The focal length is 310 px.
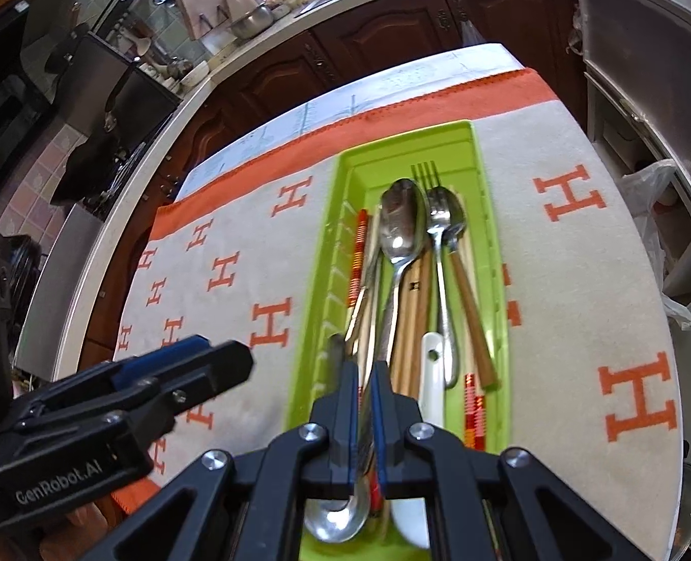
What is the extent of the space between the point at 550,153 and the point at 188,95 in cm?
99.4

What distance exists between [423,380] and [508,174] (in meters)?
0.169

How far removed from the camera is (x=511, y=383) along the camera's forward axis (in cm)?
14.8

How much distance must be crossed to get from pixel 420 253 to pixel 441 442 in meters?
0.148

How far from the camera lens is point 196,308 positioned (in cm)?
32.7

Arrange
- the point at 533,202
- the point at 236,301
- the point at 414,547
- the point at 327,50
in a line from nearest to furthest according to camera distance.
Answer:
the point at 414,547 → the point at 533,202 → the point at 236,301 → the point at 327,50

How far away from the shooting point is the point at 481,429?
14.1 centimetres

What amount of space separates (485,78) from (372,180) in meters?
0.195

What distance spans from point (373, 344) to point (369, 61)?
81.7 centimetres

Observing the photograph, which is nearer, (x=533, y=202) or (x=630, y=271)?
(x=630, y=271)

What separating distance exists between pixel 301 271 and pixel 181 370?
0.161m

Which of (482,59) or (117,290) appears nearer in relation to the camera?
(482,59)

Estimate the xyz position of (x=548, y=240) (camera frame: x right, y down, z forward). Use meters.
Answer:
(0.133, -0.027, 0.172)

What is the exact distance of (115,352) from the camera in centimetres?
41.2

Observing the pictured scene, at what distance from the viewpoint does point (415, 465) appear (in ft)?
0.236

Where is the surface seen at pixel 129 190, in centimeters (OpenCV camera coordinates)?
(-45.2, -18.9, 51.5)

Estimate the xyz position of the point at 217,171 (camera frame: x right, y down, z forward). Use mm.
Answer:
(-233, -197, 505)

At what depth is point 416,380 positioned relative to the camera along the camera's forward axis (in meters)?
0.171

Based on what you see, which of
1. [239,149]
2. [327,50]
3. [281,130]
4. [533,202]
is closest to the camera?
[533,202]

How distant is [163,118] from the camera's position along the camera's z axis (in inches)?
29.35

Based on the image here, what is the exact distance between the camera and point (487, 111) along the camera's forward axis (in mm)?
252

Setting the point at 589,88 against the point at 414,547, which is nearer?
the point at 414,547

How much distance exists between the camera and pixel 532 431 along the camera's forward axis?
13.0cm
